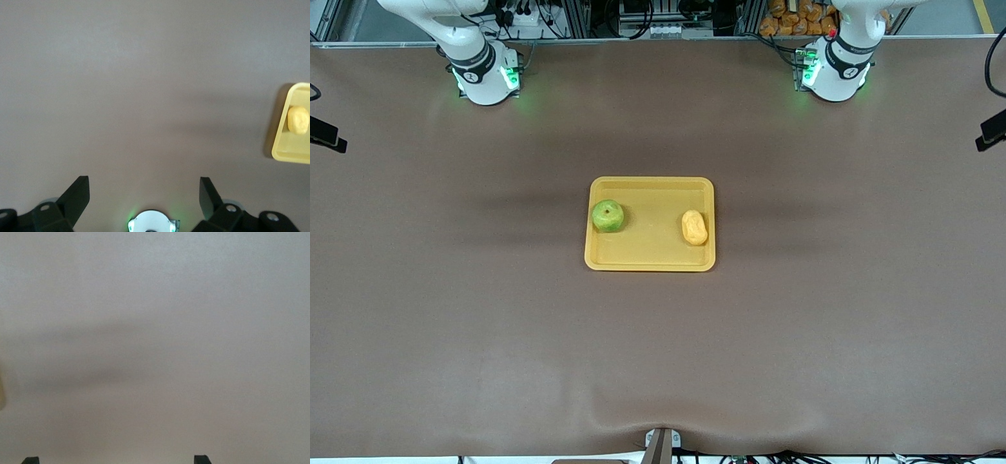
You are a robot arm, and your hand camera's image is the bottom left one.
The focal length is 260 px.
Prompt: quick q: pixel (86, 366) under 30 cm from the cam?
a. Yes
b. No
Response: b.

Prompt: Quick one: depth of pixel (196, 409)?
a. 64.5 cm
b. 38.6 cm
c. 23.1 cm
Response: a.

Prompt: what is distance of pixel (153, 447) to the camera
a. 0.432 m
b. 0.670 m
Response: b.

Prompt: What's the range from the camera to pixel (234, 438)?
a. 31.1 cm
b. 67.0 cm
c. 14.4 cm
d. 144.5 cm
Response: b.

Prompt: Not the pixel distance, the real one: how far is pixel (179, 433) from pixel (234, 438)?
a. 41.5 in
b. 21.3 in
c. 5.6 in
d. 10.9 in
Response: c.

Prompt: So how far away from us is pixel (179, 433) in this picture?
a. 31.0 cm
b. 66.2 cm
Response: b.

